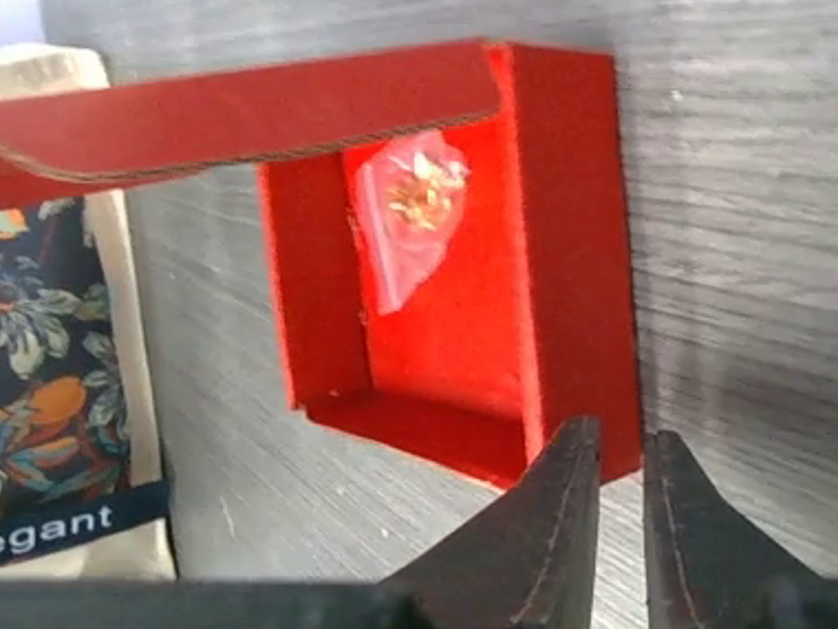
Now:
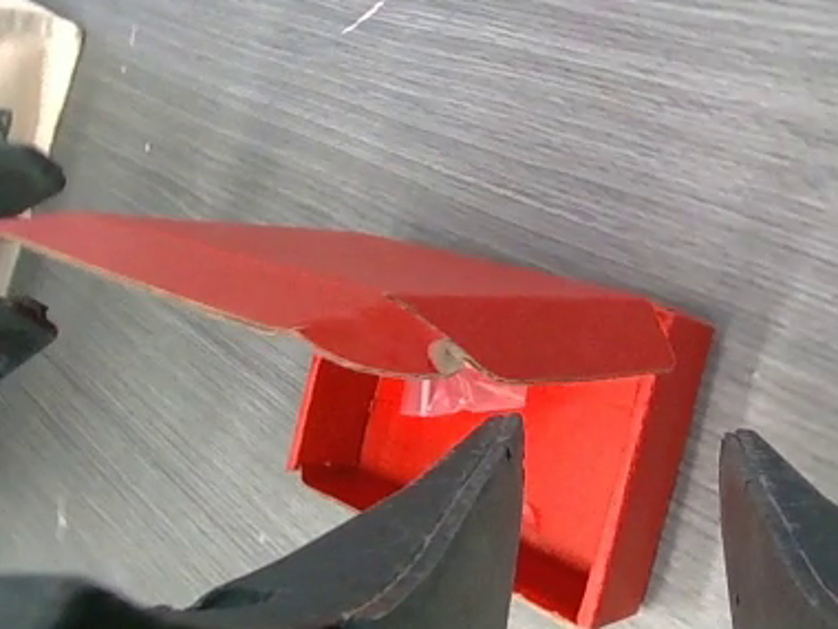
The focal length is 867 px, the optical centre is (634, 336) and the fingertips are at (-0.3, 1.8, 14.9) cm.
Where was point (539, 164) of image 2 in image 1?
out of view
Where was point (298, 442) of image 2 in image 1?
[289, 375]
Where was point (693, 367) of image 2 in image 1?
[603, 118]
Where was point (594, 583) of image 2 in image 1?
[531, 443]
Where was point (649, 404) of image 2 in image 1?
[522, 185]
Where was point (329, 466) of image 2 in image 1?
[336, 395]
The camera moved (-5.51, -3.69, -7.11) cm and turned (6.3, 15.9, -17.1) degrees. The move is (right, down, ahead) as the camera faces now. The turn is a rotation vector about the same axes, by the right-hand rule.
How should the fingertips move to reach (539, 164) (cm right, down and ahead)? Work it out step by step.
Same point in image 1: out of view, so can't triangulate
Depth by eye ~ 26.9 cm
Right of the camera = (x - centre x) * depth / focal length = (539 - 634) * 26.9 / 867 = -2.9 cm
Down from the camera = (y - centre y) * depth / focal length = (164 - 336) * 26.9 / 867 = -5.3 cm
From the fingertips = (right, down, depth) - fingertips = (-2.9, -5.3, 26.9) - (-0.3, 1.8, 14.9) = (-2.6, -7.1, 12.0) cm
Is that point where the fingertips would close? no
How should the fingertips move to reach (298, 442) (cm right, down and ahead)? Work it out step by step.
Same point in image 1: (289, 375)
Lens distortion: small
With the camera's turn undone = (289, 375) rotated by (-6.3, -15.9, 17.1) degrees = (-44, 323)
Shift in x = -44 - 298 = -342 px
Pixels from centre = -44 - 634 = -678 px
Depth = (focal length * move right - pixels from centre * move ahead) / shift = (867 * (-5.51) - (-678) * (-7.11)) / (-342) = (-4777.17 - 4820.58) / (-342) = -9597.75 / (-342) = 28.1 cm
Right of the camera = (x - centre x) * depth / focal length = (298 - 634) * 28.1 / 867 = -10.9 cm
Down from the camera = (y - centre y) * depth / focal length = (442 - 336) * 28.1 / 867 = 3.4 cm
From the fingertips = (right, down, depth) - fingertips = (-10.9, 3.4, 28.1) - (-0.3, 1.8, 14.9) = (-10.6, 1.6, 13.2) cm
Is that point where the fingertips would close? no
